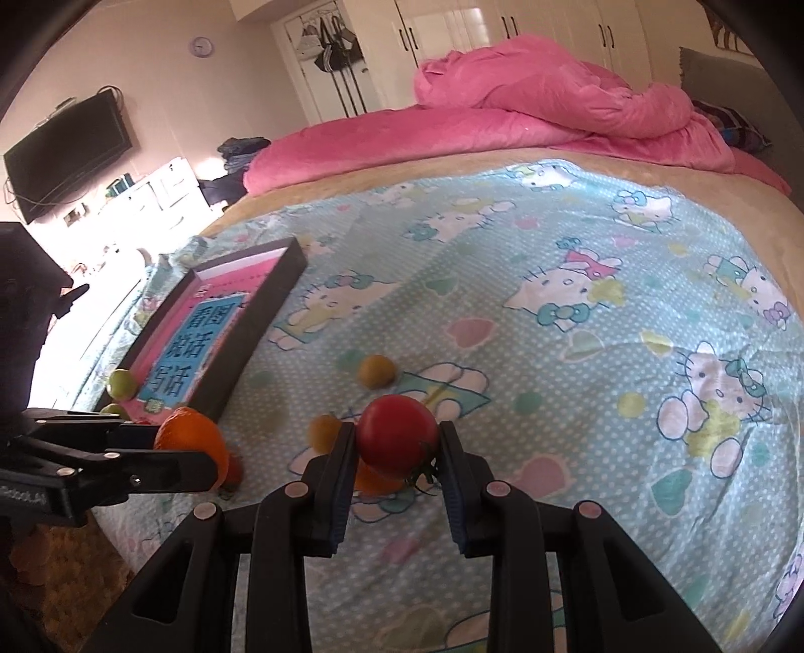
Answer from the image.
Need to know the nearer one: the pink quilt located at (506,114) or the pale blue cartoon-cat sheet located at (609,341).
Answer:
pale blue cartoon-cat sheet
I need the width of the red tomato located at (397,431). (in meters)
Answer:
0.030
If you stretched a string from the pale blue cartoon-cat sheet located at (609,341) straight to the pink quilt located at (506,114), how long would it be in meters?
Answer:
0.629
